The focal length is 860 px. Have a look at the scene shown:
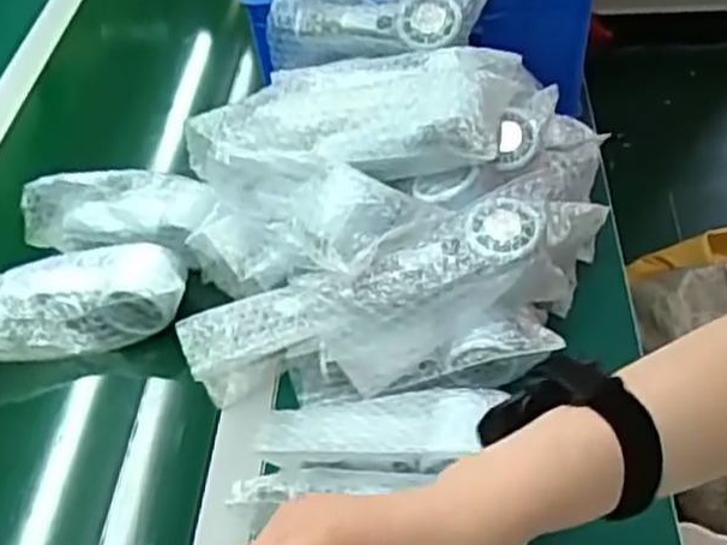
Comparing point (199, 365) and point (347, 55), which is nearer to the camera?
point (199, 365)

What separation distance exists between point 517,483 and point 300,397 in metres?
0.35

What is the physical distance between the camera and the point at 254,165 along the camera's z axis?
0.71 meters

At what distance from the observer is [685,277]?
115.9 centimetres

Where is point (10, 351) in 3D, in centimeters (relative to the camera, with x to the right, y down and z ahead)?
(-28.7, 6.5, 74.1)

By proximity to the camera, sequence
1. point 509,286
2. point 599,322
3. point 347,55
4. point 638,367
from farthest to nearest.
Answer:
point 347,55 > point 599,322 > point 509,286 > point 638,367

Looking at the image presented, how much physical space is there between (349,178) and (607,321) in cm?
25.0

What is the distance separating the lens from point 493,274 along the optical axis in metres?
0.63

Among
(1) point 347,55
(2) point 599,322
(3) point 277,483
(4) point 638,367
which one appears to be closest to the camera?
(4) point 638,367

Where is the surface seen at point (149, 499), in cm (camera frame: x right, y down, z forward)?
(-15.5, 16.6, 64.9)

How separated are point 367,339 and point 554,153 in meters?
0.26

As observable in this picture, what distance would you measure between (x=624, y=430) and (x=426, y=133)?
335 mm

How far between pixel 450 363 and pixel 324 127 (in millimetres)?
216

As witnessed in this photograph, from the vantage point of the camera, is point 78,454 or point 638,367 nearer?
point 638,367

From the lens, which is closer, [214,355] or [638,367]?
[638,367]

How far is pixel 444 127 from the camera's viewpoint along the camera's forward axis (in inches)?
25.71

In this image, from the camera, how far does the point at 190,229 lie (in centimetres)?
76.9

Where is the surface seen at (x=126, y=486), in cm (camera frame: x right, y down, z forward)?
(-17.5, 15.9, 66.3)

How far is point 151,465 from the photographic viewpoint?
0.66m

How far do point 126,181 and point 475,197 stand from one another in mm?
332

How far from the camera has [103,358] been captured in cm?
77.2

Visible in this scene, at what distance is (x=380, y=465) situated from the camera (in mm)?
594

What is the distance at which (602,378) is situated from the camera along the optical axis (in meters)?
0.39
